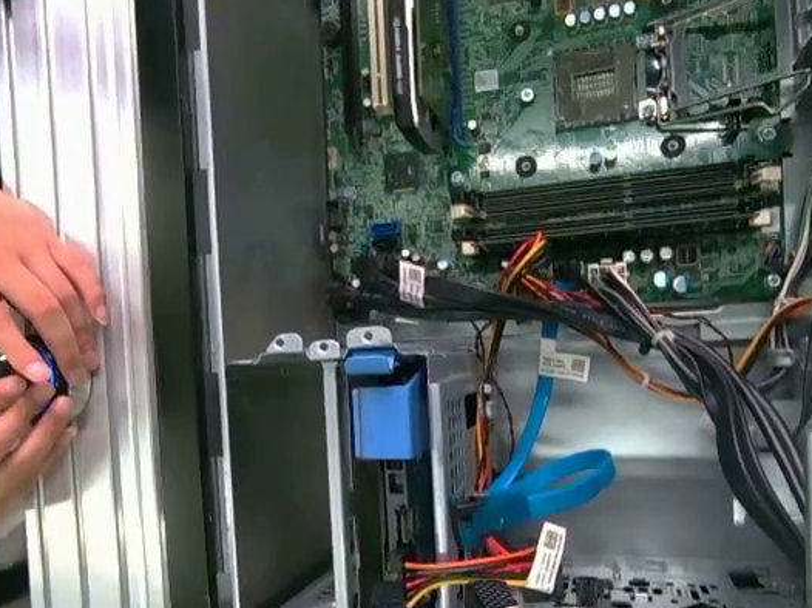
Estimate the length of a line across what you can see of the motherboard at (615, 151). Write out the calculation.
Physical size ≈ 24.6 cm
Endpoints: (328, 151), (788, 151)
Size in pixels = 788 - 328 = 460 px
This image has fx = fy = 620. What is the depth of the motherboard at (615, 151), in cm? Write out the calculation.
Depth = focal length * physical size / size in pixels = 620 * 24.6 / 460 = 33.2 cm
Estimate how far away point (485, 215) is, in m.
0.335
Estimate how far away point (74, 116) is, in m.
0.461
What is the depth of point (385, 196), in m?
0.363
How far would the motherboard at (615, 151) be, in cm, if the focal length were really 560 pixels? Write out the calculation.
Depth = focal length * physical size / size in pixels = 560 * 24.6 / 460 = 29.9 cm
